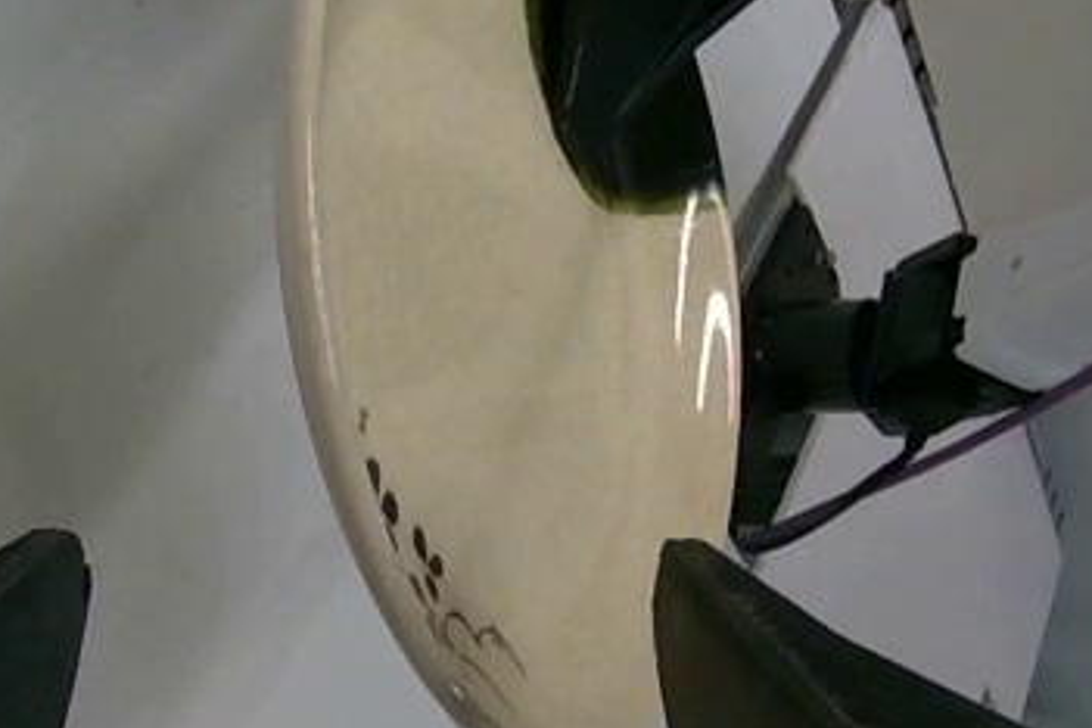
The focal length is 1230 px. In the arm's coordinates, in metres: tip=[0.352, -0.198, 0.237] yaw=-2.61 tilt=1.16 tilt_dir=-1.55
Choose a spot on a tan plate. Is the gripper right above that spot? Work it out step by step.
Tan plate: pixel (508, 343)
Spot straight below the gripper: (362, 563)
Offset right in the image ≈ 0.049 m
Offset up in the image ≈ 0.032 m
Image right, in the arm's axes = (cos(yaw), sin(yaw)) = (cos(-2.61), sin(-2.61)) = (-0.862, -0.507)
Image up, in the arm's axes = (-sin(yaw), cos(yaw)) = (0.507, -0.862)
Move = offset right × image right + offset up × image up = 0.049 × (-0.862, -0.507) + 0.032 × (0.507, -0.862) = (-0.026, -0.052) m
New position = tip + move = (0.352, -0.198) + (-0.026, -0.052) = (0.326, -0.250) m
Length of the move = √((-0.026)² + (-0.052)²) = 0.058 m
Lined up (within 0.02 m)? 0.058 ≥ 0.02, so no
